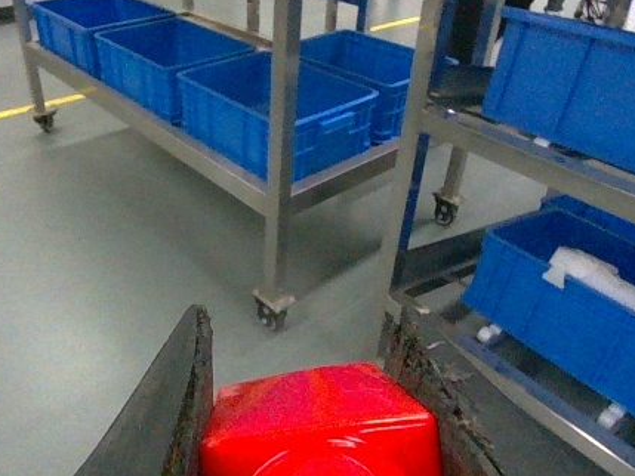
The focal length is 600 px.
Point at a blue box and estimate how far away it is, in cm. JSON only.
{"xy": [619, 96], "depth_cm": 83.4}
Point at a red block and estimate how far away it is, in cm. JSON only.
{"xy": [323, 451], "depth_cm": 7.6}
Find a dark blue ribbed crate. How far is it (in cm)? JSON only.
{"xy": [242, 116], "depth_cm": 139.6}
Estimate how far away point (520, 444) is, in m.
0.068
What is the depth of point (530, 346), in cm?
112.3
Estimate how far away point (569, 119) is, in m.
0.895
